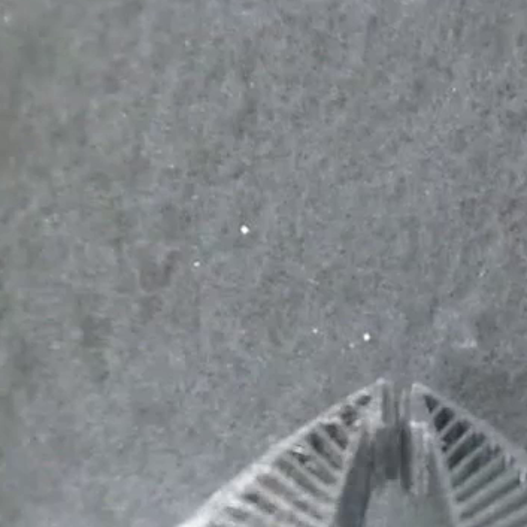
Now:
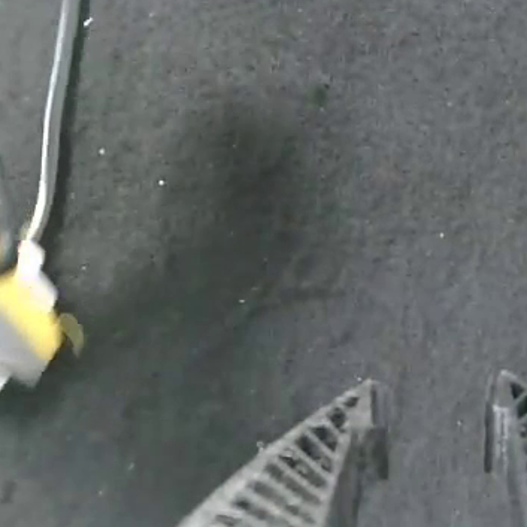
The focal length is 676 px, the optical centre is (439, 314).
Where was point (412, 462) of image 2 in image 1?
[402, 19]
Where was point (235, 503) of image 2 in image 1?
on the gripper
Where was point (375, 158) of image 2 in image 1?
out of view
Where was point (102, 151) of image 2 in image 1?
out of view
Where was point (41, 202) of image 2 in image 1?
out of view
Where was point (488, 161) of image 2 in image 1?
out of view
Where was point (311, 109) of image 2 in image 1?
out of view
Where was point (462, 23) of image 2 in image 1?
out of view
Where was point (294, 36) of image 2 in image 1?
out of view
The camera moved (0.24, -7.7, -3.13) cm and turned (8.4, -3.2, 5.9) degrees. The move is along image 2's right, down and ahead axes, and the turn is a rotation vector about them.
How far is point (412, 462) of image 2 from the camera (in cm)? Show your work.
Match in image 1: (402, 19)
Lens distortion: small
With the camera's turn undone = (402, 19) rotated by (-8.4, 3.2, -5.9) degrees = (417, 134)
Disparity in y = 134 - 462 = -328 px
Pixels from centre = 134 - 314 = -180 px
Depth = (focal length * move down - pixels from centre * move ahead) / disparity = (676 * (-7.7) - (-180) * (-3.13)) / (-328) = (-5205.2 - 563.4) / (-328) = -5768.6 / (-328) = 17.6 cm
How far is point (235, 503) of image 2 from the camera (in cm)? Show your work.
Match in image 1: it moves with the camera, so can't triangulate
Depth ~ 9.7 cm
